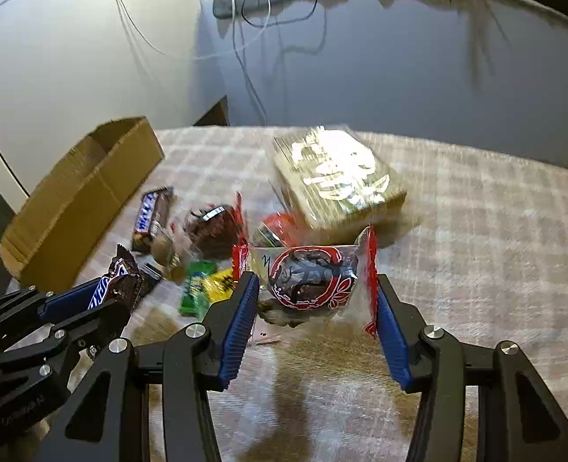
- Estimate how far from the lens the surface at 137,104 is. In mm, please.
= 486
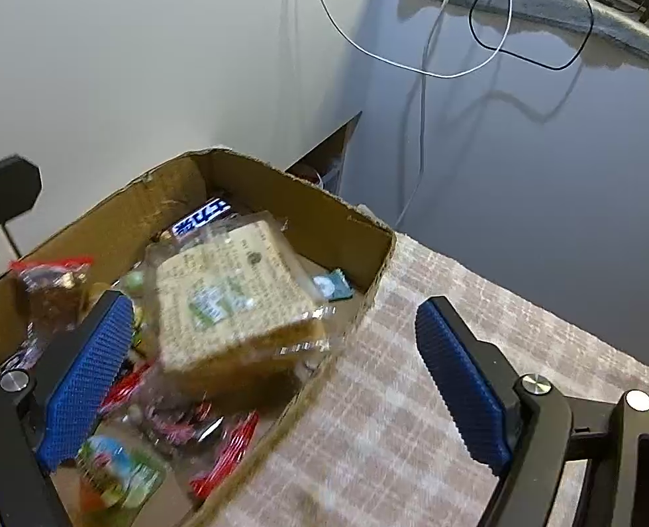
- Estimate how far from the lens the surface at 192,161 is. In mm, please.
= 288
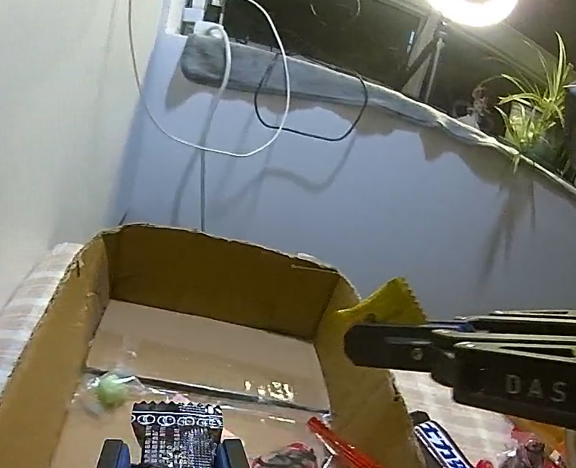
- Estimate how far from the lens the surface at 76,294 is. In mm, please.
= 222
